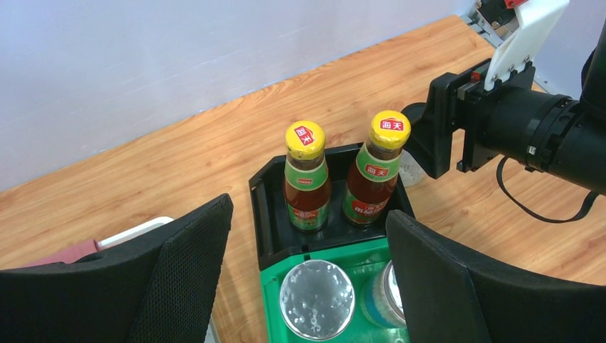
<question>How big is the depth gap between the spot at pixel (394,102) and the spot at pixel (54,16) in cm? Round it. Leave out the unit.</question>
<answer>20</answer>
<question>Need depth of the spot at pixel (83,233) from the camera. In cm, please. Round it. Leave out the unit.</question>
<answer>41</answer>
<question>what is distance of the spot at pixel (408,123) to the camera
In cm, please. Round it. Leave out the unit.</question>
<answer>25</answer>
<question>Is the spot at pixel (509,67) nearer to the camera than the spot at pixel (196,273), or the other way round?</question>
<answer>spot at pixel (196,273)</answer>
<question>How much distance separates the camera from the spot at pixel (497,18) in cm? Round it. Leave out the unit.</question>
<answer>22</answer>
